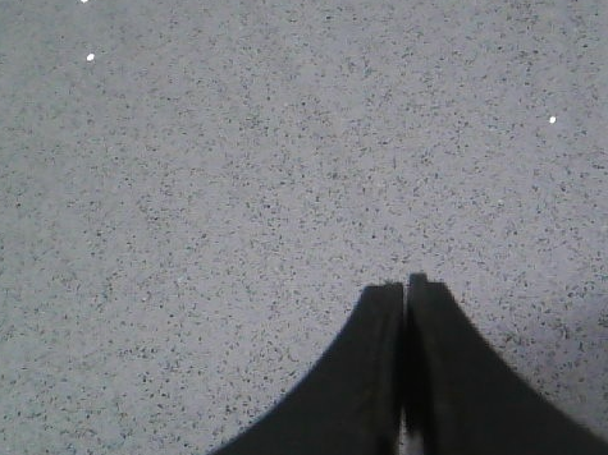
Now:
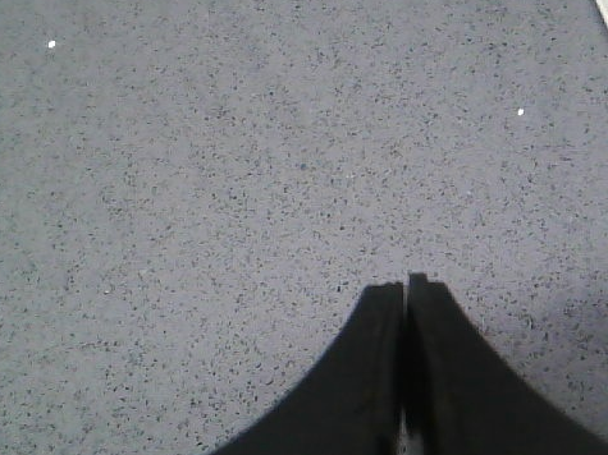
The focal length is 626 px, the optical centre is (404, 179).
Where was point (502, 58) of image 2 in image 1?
[533, 65]
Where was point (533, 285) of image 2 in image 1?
[566, 295]
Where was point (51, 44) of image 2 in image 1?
[90, 57]
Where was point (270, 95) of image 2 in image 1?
[302, 105]
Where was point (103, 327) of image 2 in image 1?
[140, 334]
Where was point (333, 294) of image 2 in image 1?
hidden
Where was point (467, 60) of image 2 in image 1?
[498, 68]
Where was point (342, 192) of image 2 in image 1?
[373, 200]
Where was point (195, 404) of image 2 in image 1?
[230, 411]
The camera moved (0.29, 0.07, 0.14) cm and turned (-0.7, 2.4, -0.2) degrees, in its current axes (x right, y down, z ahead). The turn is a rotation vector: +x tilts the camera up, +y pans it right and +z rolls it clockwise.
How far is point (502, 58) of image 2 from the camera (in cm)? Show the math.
Match in image 1: (533, 65)
Lens distortion: small
Corrected for the turn = (533, 65) rotated by (0.7, -2.4, 0.2) degrees = (507, 58)
Shift in x = 507 - 502 = 5 px, too small to triangulate
Estimated depth ≈ 41.1 cm
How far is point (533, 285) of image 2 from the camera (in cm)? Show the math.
Match in image 1: (566, 295)
Lens distortion: small
Corrected for the turn = (566, 295) rotated by (0.7, -2.4, 0.2) degrees = (538, 287)
Shift in x = 538 - 533 = 5 px, too small to triangulate
Estimated depth ≈ 33.9 cm
